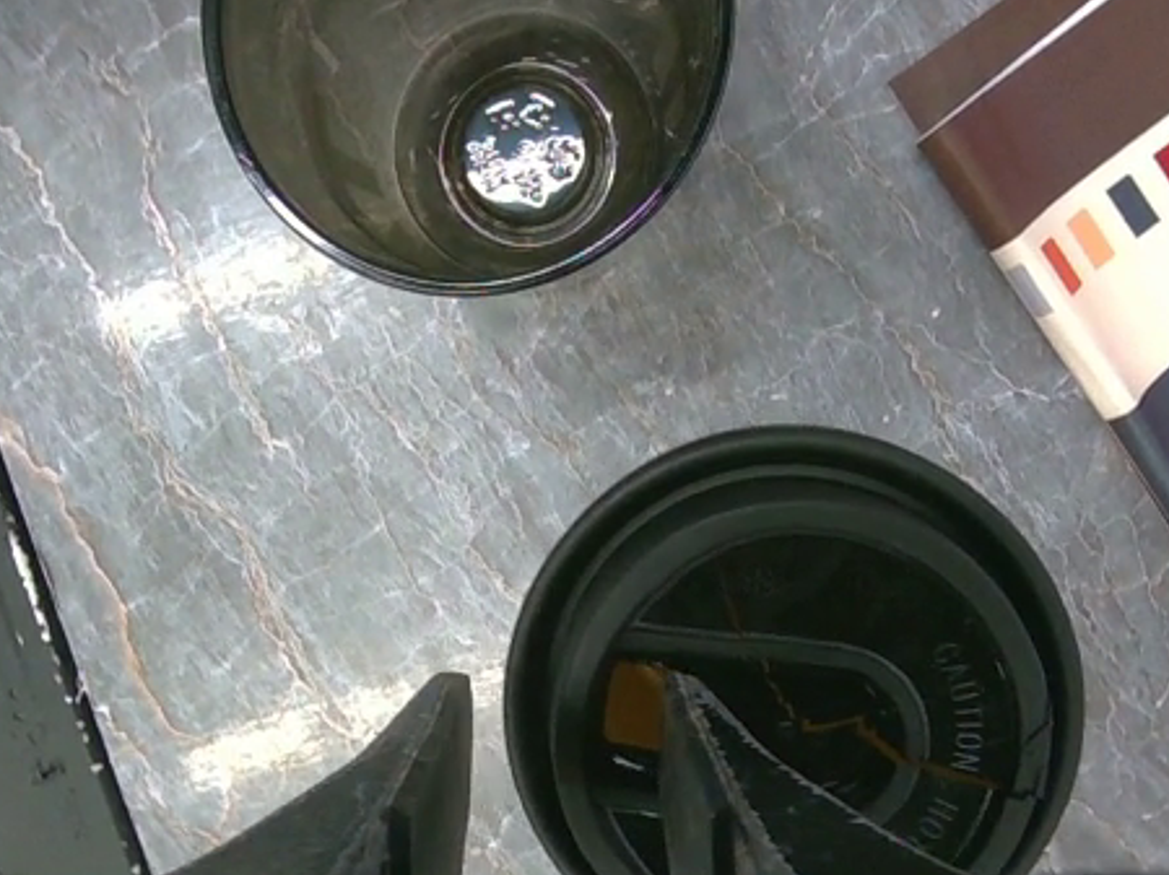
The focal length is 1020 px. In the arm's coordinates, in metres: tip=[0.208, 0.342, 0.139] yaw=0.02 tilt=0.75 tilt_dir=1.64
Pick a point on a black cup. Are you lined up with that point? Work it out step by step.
Black cup: pixel (466, 112)
Spot straight below the gripper: (566, 699)
Offset right in the image ~ -0.033 m
Offset up in the image ~ 0.121 m
Image right, in the arm's axes = (cos(yaw), sin(yaw)) = (cos(0.02), sin(0.02)) = (1.000, 0.020)
Image up, in the arm's axes = (-sin(yaw), cos(yaw)) = (-0.020, 1.000)
Move = offset right * image right + offset up * image up = -0.033 * (1.000, 0.020) + 0.121 * (-0.020, 1.000) = (-0.035, 0.120) m
New position = tip + move = (0.208, 0.342) + (-0.035, 0.120) = (0.173, 0.462) m
Length of the move = sqrt((-0.035)**2 + 0.120**2) = 0.125 m
Lined up (within 0.02 m)? 0.125 >= 0.02, so no
